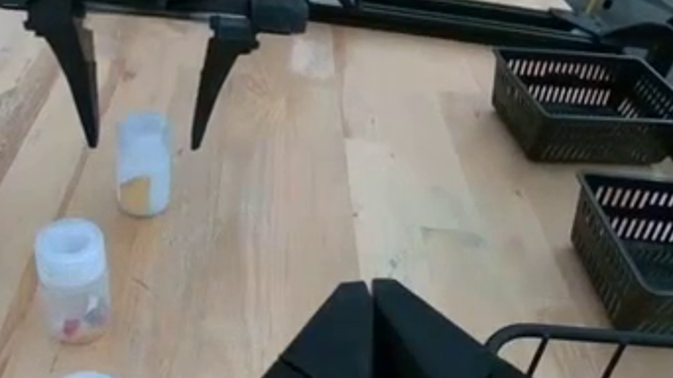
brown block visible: No
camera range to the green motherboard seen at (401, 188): Green motherboard not visible
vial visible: Yes
